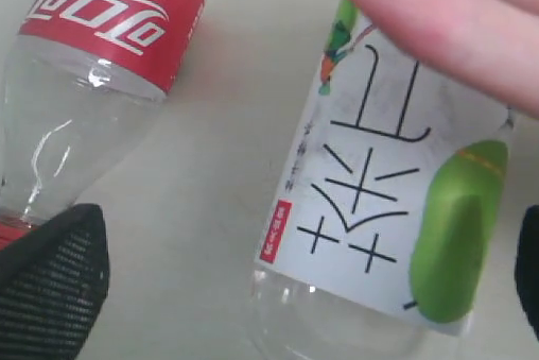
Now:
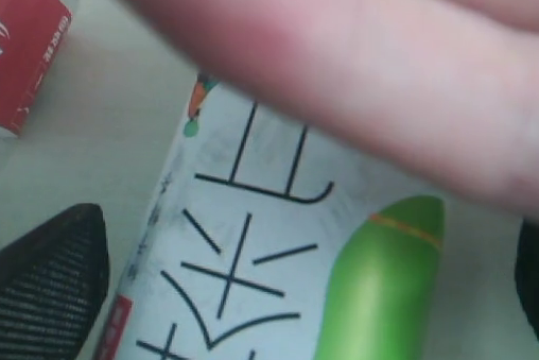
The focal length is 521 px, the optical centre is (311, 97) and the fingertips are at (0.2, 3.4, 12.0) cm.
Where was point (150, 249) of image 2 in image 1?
[301, 170]
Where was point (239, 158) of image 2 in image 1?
[362, 110]
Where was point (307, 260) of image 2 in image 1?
[412, 179]
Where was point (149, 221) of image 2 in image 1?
[297, 152]
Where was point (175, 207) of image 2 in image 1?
[318, 143]
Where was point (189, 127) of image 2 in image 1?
[323, 89]
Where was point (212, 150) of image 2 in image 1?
[342, 104]
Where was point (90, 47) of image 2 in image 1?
[218, 29]
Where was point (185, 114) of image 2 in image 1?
[317, 80]
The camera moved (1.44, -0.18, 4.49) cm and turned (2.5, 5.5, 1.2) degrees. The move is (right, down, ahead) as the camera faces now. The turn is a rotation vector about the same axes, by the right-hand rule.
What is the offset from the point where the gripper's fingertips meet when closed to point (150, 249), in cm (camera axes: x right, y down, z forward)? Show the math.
Match in image 1: (301, 170)
Lens distortion: small
With the camera's turn undone = (301, 170) rotated by (-2.5, -5.5, -1.2) degrees = (252, 195)
Shift in x = 252 - 150 = 102 px
Pixels from centre = 252 - 311 = -59 px
Depth = (focal length · move right - pixels from centre · move ahead) / shift = (521 · 1.44 - (-59) · 4.49) / 102 = (750.24 - (-264.91)) / 102 = 1015.15 / 102 = 10.0 cm
Right of the camera = (x - centre x) · depth / focal length = (150 - 311) · 10.0 / 521 = -3.1 cm
Down from the camera = (y - centre y) · depth / focal length = (249 - 97) · 10.0 / 521 = 2.9 cm
Offset = (right, down, depth) - fingertips = (-3.1, 2.9, 10.0) - (0.2, 3.4, 12.0) = (-3.3, -0.5, -2.0) cm
Between the fingers? maybe
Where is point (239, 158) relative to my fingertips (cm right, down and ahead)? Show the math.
Match in image 1: (362, 110)
Lens distortion: small
With the camera's turn undone = (362, 110) rotated by (-2.5, -5.5, -1.2) degrees = (312, 132)
Shift in x = 312 - 239 = 73 px
Pixels from centre = 312 - 311 = 1 px
Depth = (focal length · move right - pixels from centre · move ahead) / shift = (521 · 1.44 - 1 · 4.49) / 73 = (750.24 - 4.49) / 73 = 745.75 / 73 = 10.2 cm
Right of the camera = (x - centre x) · depth / focal length = (239 - 311) · 10.2 / 521 = -1.4 cm
Down from the camera = (y - centre y) · depth / focal length = (158 - 97) · 10.2 / 521 = 1.2 cm
Offset = (right, down, depth) - fingertips = (-1.4, 1.2, 10.2) - (0.2, 3.4, 12.0) = (-1.6, -2.2, -1.8) cm
Between the fingers? no
